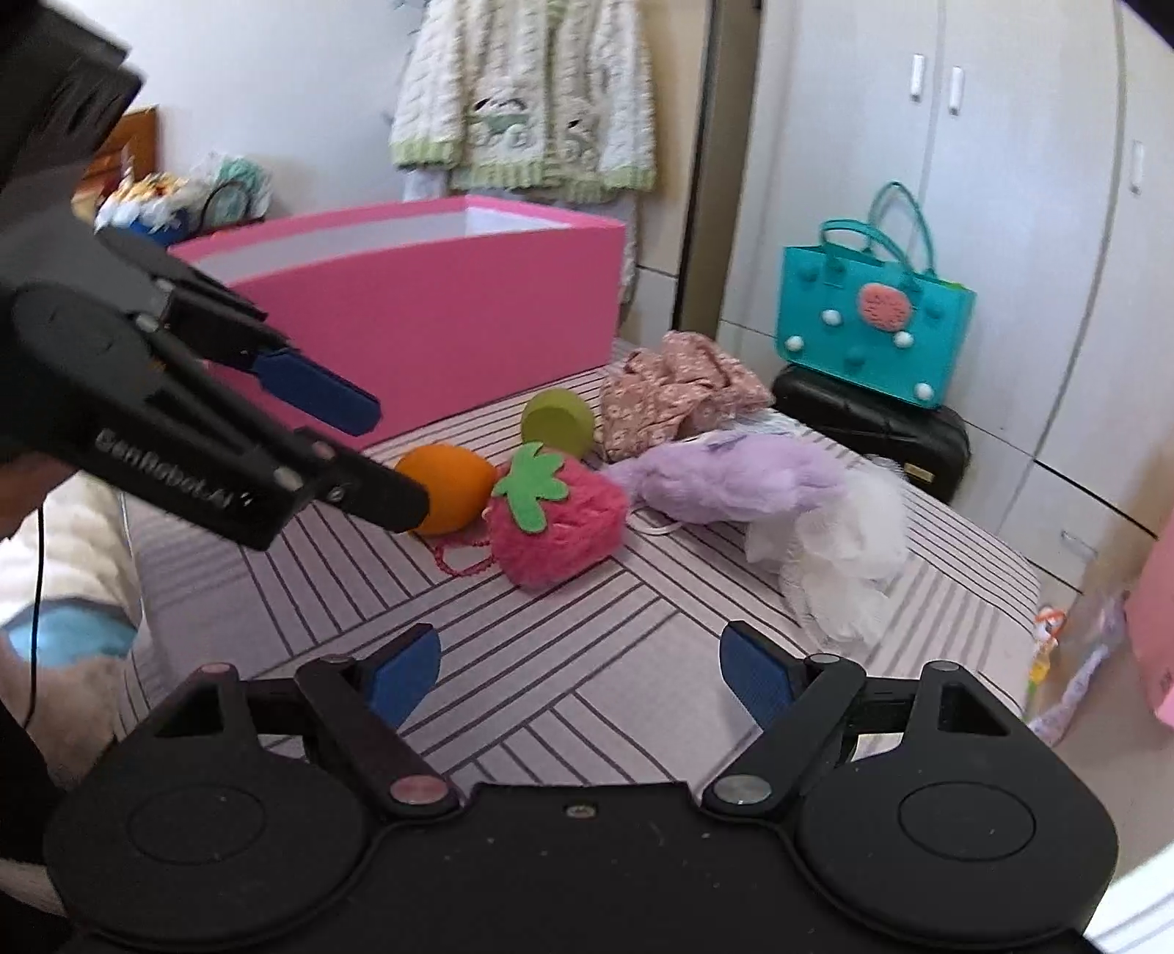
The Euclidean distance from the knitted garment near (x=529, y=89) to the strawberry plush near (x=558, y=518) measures 102.1 cm.
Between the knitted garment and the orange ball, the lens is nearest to the orange ball.
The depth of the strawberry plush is 20.7 cm.
